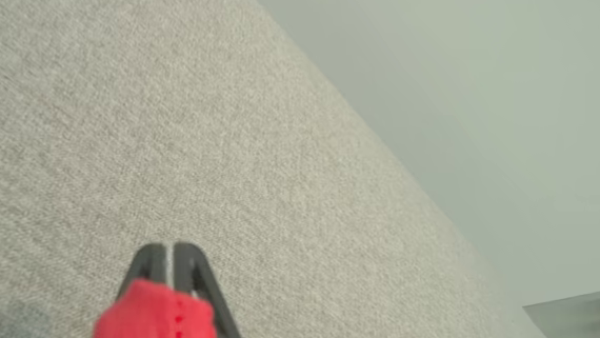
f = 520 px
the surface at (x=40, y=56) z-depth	14.6 centimetres
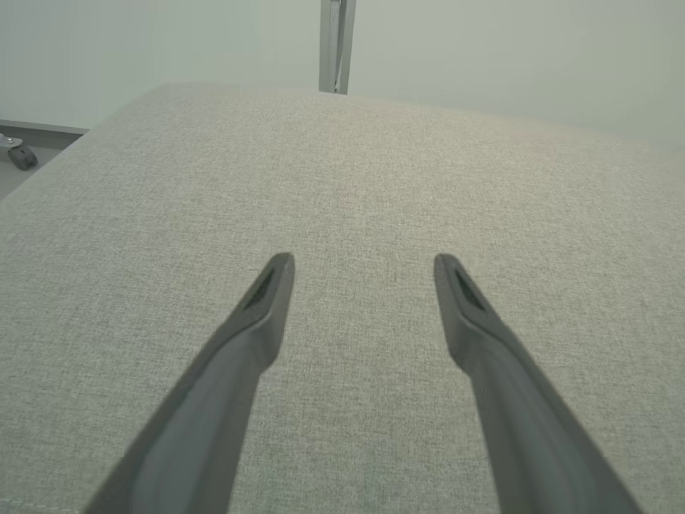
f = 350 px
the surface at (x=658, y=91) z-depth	64.1 centimetres
